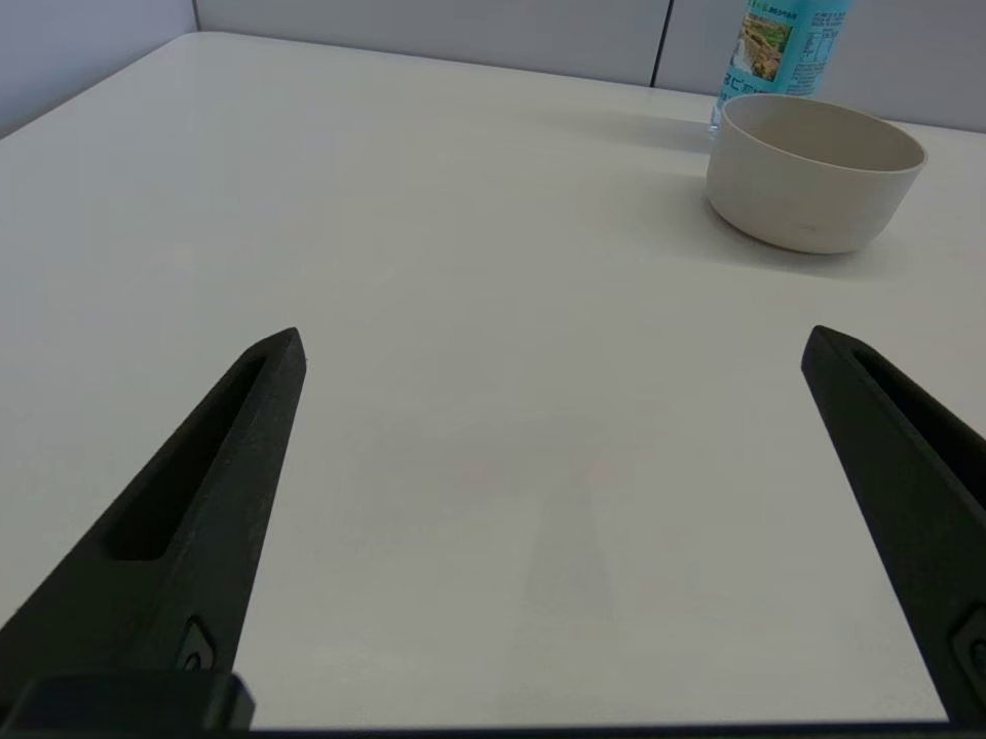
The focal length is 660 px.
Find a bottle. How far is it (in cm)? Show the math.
Position in the image: (779, 52)
Opposite edges: (736, 48), (819, 80)
Size in the image = √((819 - 736)² + (80 - 48)²) = 89 px
Physical size ≈ 6.1 cm
Depth = focal length · physical size / size in the image = 660 · 6.1 / 89 = 45.2 cm
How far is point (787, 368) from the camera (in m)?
0.296
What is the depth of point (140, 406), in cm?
23.9
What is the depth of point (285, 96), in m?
0.483
